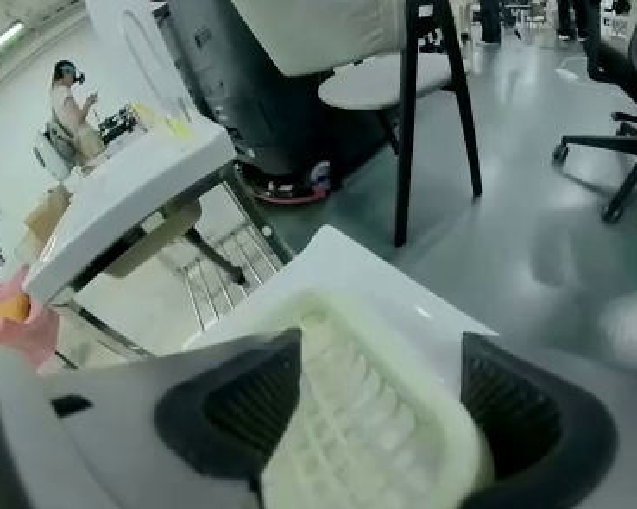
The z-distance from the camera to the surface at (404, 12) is 0.324 m.
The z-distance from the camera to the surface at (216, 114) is 0.978 m.
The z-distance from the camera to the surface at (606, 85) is 0.836 m.
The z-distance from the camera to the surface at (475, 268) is 0.610 m.
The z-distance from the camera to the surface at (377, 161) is 1.101 m.
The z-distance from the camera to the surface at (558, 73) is 1.139 m.
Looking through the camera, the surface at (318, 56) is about 0.429 m away.
